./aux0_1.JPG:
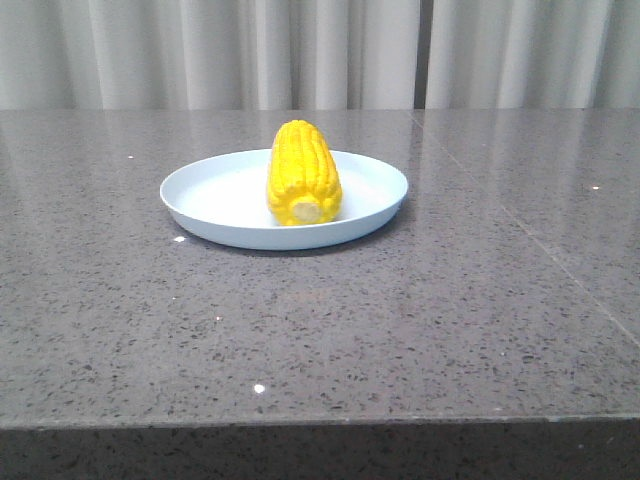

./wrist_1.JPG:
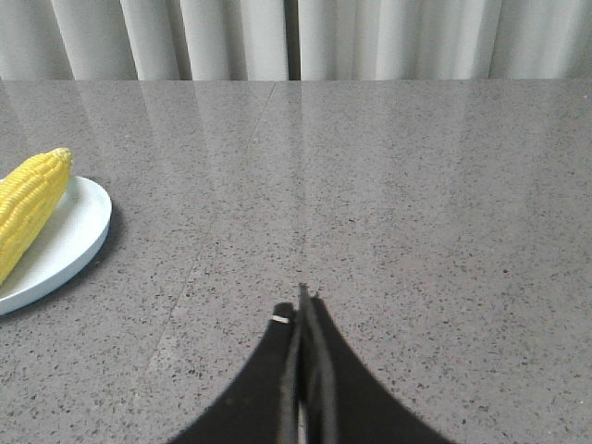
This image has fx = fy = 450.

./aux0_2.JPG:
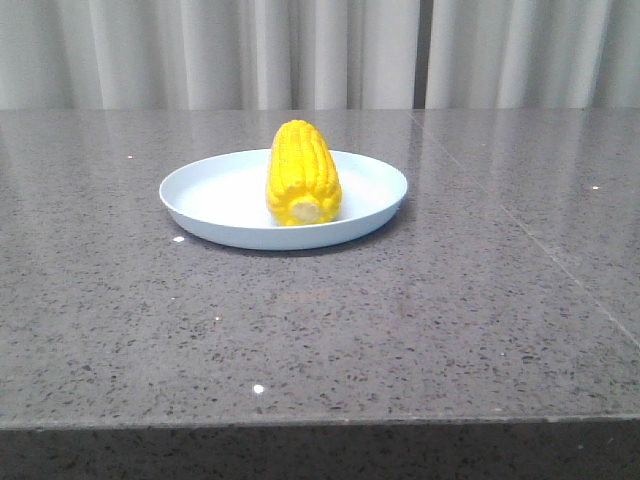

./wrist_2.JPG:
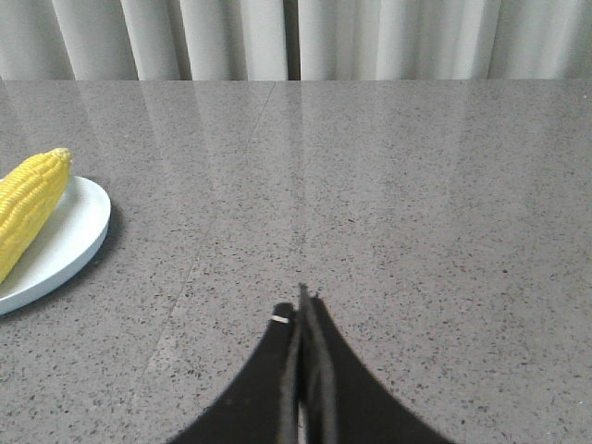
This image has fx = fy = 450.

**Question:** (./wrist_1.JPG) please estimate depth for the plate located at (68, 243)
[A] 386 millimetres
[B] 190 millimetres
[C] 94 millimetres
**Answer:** [A]

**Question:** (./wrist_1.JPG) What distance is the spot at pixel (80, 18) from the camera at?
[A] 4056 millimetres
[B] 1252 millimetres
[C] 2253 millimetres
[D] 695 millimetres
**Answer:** [D]

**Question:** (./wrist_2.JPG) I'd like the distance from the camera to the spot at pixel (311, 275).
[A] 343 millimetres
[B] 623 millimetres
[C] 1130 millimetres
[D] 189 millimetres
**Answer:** [A]

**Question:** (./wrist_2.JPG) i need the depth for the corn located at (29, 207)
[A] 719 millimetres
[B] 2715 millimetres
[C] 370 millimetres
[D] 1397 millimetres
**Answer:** [C]

